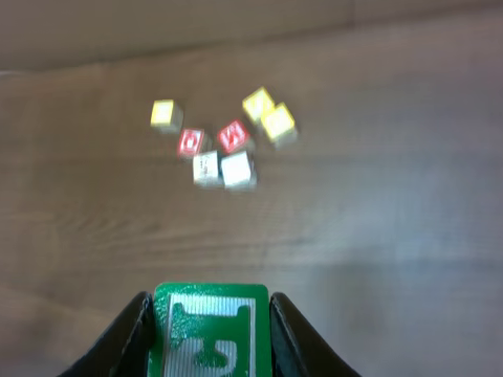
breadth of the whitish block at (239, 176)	1.4 inches.
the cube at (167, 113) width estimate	1.6 inches.
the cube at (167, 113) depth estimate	17.1 inches.
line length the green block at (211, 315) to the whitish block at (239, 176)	11.4 inches.
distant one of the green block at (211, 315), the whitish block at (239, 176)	The whitish block.
